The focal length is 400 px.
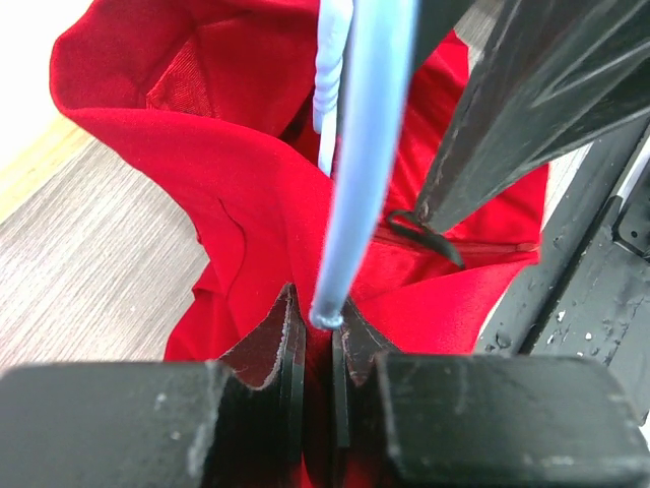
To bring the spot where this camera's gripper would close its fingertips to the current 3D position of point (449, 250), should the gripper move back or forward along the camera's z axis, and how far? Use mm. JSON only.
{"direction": "forward", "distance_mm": 105}

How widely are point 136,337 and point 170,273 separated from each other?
2.23 inches

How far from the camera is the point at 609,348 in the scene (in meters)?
0.340

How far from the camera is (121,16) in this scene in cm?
14.3

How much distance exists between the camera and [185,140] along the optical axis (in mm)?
123

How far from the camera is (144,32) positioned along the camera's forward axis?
15.7cm

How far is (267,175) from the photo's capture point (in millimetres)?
117

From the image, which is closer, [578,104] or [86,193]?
[578,104]

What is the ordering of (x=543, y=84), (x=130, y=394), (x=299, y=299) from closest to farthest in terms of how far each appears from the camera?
(x=130, y=394), (x=543, y=84), (x=299, y=299)

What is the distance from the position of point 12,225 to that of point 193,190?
283 millimetres

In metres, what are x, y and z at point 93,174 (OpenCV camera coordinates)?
(-0.205, -0.063, 0.350)

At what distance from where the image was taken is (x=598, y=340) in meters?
0.341

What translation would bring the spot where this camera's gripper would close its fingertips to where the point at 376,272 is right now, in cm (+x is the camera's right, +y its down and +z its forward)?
(3.6, -0.1, 10.9)

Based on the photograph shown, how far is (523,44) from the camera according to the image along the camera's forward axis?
0.067 meters

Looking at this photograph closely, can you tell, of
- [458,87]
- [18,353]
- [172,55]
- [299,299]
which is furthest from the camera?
[18,353]

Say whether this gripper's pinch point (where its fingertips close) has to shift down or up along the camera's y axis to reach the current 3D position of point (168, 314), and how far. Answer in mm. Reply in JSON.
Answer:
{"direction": "down", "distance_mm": 38}

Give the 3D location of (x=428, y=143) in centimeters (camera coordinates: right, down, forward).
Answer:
(7.5, -7.5, 29.4)

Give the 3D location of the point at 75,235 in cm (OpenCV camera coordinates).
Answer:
(-21.4, -0.9, 33.7)

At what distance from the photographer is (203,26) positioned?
18.4cm

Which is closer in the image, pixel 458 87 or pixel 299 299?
pixel 299 299

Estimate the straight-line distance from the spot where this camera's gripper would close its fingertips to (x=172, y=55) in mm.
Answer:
126

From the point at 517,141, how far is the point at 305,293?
0.065 metres

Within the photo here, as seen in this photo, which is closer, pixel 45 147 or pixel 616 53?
pixel 616 53

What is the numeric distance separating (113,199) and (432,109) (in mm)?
276

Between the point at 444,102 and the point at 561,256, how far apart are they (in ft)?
0.632

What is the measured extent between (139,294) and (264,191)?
0.821ft

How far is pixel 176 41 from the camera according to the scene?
0.575 ft
